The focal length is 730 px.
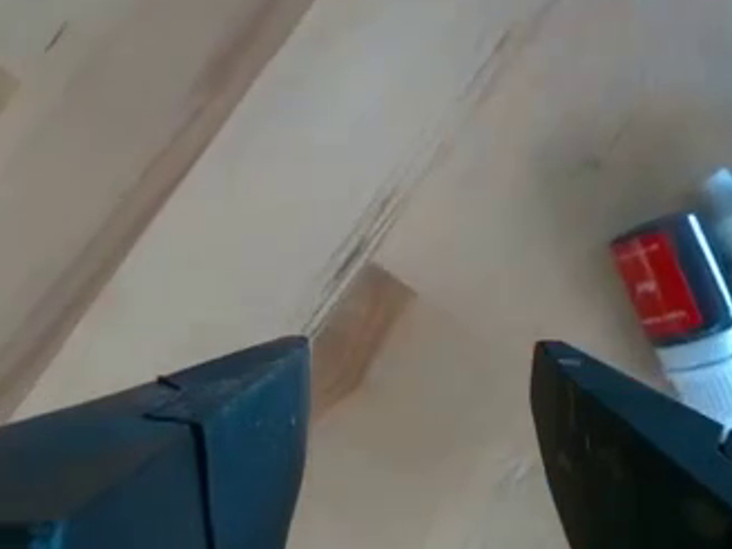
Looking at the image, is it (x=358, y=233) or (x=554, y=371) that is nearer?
(x=554, y=371)

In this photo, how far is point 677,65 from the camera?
0.158 meters

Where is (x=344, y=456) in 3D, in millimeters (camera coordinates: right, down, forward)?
(-5, 39, 156)

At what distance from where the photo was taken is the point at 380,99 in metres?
0.160

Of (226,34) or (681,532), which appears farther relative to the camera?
(226,34)

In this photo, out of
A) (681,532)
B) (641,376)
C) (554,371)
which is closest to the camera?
(681,532)

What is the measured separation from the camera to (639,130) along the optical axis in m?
0.158

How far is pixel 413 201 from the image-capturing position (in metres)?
0.159

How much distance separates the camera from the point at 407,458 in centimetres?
15.6

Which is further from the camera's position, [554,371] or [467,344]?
[467,344]

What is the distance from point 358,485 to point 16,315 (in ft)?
0.276

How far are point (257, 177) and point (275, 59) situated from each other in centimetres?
2.7

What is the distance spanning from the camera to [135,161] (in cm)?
16.2

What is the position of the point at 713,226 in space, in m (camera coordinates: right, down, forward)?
(0.070, -0.010, 0.146)

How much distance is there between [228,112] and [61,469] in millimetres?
119

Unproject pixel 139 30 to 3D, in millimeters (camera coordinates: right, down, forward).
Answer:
(-52, -56, 163)

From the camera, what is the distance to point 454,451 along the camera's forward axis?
15.6 centimetres

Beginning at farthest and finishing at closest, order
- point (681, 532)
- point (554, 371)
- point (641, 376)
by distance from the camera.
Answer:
point (641, 376) > point (554, 371) > point (681, 532)

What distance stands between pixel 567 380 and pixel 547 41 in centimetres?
9.6

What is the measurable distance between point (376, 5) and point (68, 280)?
9.2 centimetres

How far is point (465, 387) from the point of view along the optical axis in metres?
0.156

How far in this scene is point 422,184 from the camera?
0.159m

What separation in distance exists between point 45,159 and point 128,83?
25 mm
